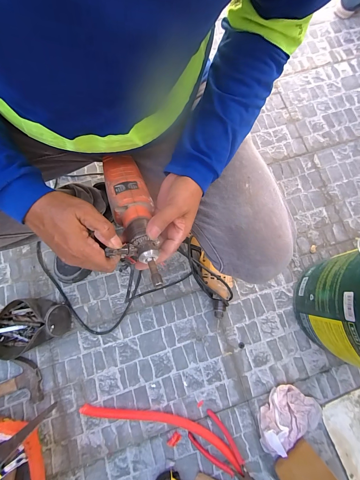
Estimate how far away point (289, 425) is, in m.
0.559
